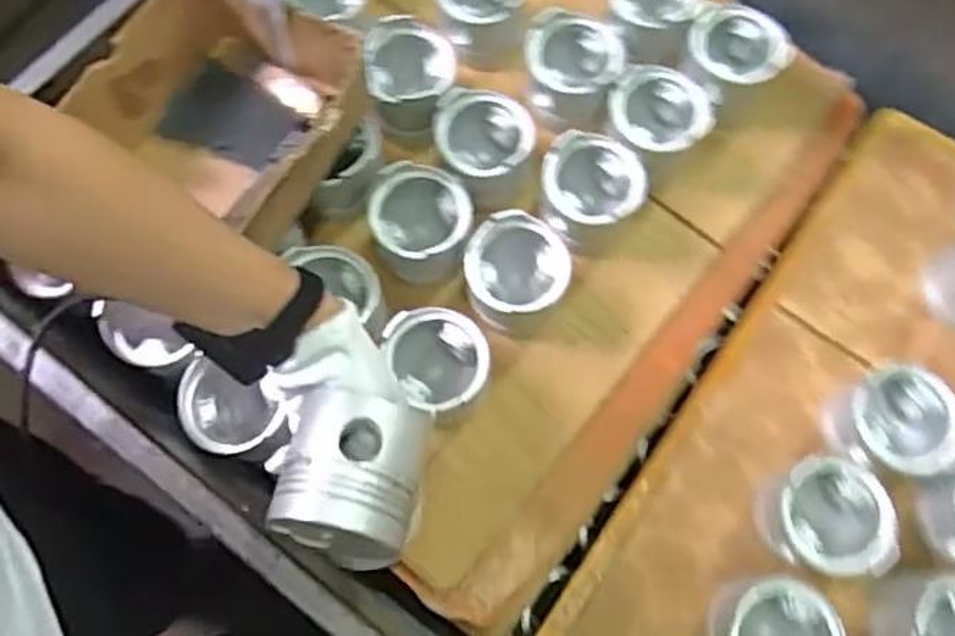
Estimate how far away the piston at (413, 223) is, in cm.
71.9
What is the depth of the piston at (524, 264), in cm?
70.8
